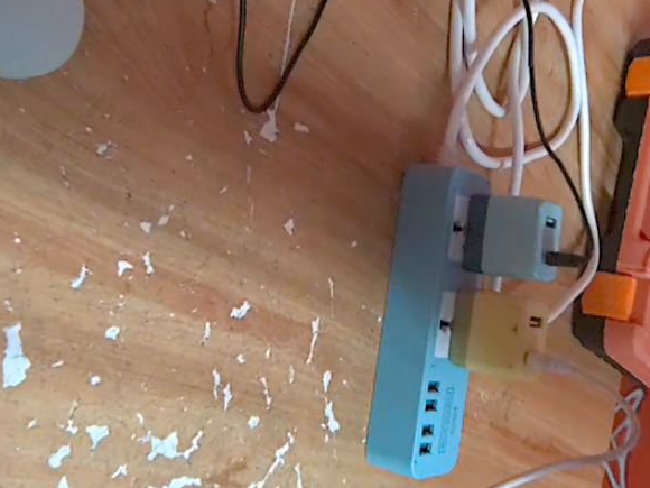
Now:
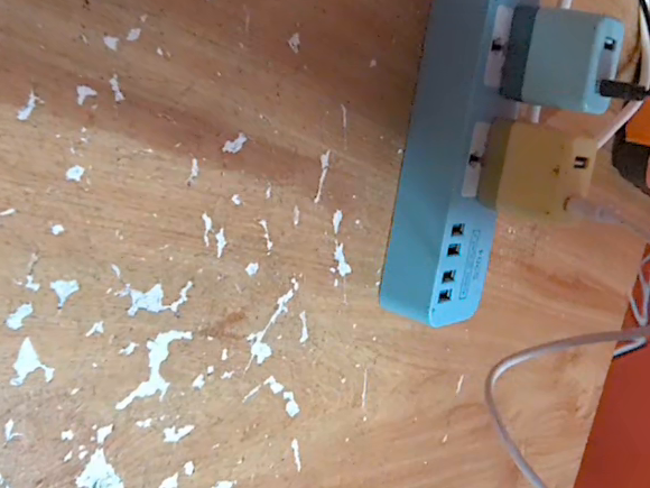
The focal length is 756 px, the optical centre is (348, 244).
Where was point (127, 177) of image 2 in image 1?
[152, 337]
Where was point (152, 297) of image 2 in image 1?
[169, 444]
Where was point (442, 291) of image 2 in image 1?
[422, 444]
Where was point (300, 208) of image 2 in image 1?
[295, 367]
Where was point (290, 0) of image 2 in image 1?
[286, 193]
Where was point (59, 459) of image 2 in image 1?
out of view
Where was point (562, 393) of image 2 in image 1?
out of view
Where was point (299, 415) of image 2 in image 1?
out of view
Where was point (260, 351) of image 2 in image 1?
out of view
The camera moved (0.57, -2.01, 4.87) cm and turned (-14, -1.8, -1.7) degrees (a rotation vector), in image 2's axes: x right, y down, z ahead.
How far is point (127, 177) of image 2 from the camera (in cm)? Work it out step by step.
In image 1: (152, 337)
Lens distortion: small
Without the rotation = (152, 337) rotated by (14, 1.8, 1.7) degrees = (177, 146)
Parallax in x = 177 - 127 = 50 px
Pixels from centre = 177 - 348 = -171 px
Depth = (focal length · move right - pixels from centre · move ahead) / parallax = (756 · 0.57 - (-171) · 4.87) / 50 = (430.92 - (-832.77)) / 50 = 1263.69 / 50 = 25.3 cm
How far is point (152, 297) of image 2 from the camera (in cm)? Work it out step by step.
In image 1: (169, 444)
Lens distortion: small, but non-square pixels can throw off triangulation
Depth ≈ 26.8 cm
